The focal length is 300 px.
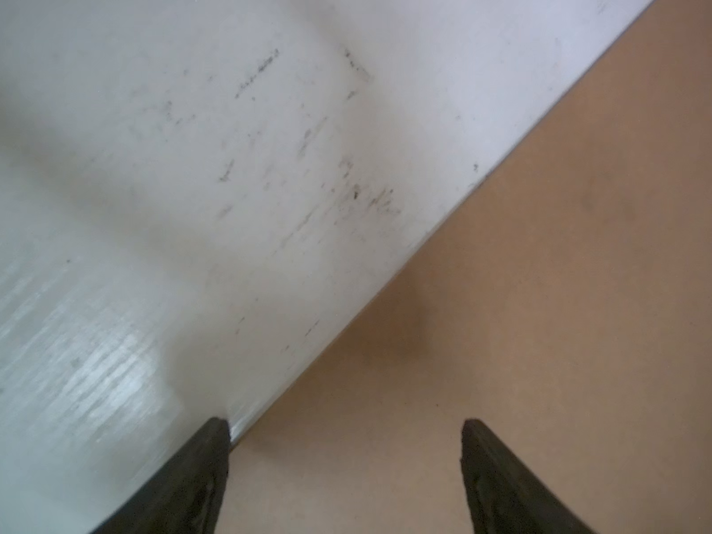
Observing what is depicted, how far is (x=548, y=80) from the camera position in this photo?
13.0 cm

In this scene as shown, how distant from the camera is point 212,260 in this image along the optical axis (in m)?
0.091

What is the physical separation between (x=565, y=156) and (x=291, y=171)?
12.3cm

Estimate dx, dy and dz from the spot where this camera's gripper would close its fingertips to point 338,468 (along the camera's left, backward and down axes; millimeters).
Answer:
(3, -16, 19)

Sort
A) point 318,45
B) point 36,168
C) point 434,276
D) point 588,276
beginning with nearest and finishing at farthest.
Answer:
point 36,168 → point 318,45 → point 434,276 → point 588,276

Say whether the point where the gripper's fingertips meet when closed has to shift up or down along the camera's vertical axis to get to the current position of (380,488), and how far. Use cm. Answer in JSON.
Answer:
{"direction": "down", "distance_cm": 3.0}

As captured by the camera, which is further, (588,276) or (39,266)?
(588,276)

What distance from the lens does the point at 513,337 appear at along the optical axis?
0.133 meters

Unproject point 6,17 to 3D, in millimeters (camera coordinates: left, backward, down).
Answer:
(88, -72, -59)

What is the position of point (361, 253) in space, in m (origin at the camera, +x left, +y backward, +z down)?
(-0.002, -0.107, -0.005)

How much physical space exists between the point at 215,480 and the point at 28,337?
0.063 metres

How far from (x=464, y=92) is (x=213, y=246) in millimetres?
106

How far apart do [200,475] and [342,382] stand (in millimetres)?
49

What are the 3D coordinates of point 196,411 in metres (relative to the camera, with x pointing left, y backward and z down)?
(0.051, -0.093, 0.043)

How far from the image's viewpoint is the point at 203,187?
8.9cm

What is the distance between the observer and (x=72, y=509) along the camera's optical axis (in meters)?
0.084

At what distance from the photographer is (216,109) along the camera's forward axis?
0.089 m

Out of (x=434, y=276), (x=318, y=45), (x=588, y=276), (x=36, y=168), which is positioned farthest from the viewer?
(x=588, y=276)

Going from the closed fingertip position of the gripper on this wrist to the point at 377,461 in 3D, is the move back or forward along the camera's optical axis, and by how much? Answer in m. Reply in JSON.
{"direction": "forward", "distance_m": 0.021}

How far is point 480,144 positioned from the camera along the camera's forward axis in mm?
120

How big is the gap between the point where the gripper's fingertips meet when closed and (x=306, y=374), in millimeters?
23

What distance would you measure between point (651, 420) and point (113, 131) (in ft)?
0.907

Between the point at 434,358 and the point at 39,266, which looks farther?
the point at 434,358

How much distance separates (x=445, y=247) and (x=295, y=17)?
90mm

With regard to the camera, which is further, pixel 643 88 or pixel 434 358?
pixel 643 88

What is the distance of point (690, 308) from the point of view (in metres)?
0.178

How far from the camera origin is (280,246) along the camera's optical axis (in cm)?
9.7
